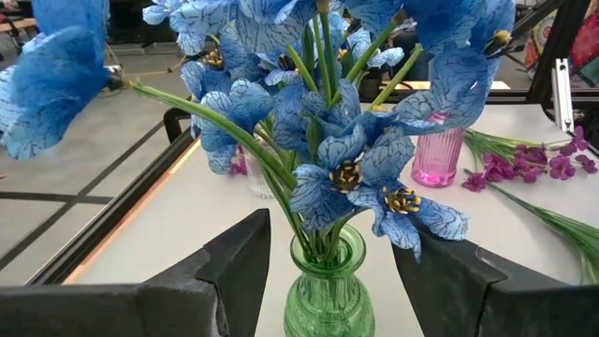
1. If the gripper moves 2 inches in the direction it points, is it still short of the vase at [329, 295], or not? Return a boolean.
true
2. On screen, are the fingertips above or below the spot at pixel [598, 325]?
above
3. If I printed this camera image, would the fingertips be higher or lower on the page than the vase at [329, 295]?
higher
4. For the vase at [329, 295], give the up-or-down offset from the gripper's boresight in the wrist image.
down: 3.8 inches
